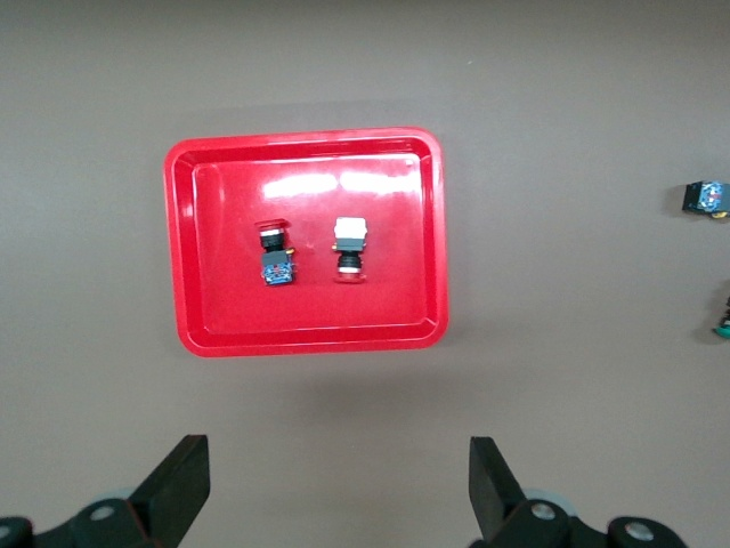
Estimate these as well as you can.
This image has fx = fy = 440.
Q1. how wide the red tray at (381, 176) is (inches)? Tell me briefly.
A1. Width-wise, the red tray at (381, 176) comes in at 13 inches.

